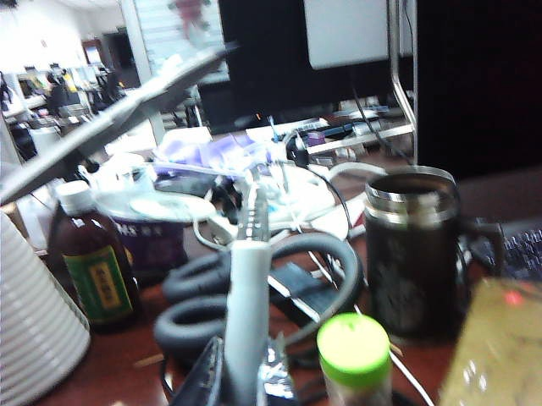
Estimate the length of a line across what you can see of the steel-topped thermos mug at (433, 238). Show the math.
True size ≈ 16.0 cm
Opposite edges: (430, 167), (439, 336)
Size in the image = √((439 − 430)² + (336 − 167)²) = 169 px
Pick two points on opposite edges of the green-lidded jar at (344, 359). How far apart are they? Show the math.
True size ≈ 4.9 cm
Opposite edges: (319, 359), (390, 359)
Size in the image = 390 − 319 = 71 px
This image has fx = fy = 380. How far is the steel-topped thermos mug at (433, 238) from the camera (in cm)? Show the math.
Distance = focal length × true size ÷ size in the image = 380 × 16.0 ÷ 169 = 36.0 cm
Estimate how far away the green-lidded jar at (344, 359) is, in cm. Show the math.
Distance = focal length × true size ÷ size in the image = 380 × 4.9 ÷ 71 = 26.2 cm
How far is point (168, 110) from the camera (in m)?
0.541
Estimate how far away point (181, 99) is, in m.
0.547
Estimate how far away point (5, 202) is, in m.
0.458
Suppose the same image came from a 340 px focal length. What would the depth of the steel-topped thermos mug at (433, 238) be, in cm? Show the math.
Distance = focal length × true size ÷ size in the image = 340 × 16.0 ÷ 169 = 32.2 cm
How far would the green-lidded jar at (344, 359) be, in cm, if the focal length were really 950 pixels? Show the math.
Distance = focal length × true size ÷ size in the image = 950 × 4.9 ÷ 71 = 65.6 cm
